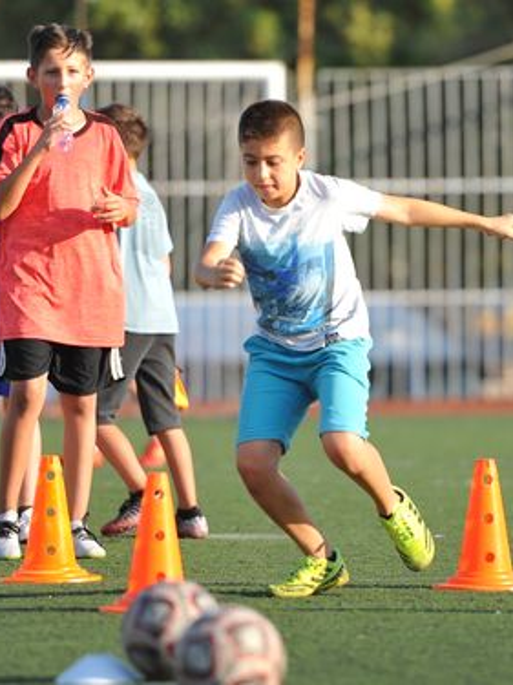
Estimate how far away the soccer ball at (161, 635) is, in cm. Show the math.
Edges: (192, 581), (137, 672)
Real size: about 28.0 cm
Size in the image = sqrt((192 - 137)^2 + (672 - 581)^2) = 106 px
Focal length: about 4490 px
Depth = focal length * real size / size in the image = 4490 * 28.0 / 106 = 1186.0 cm
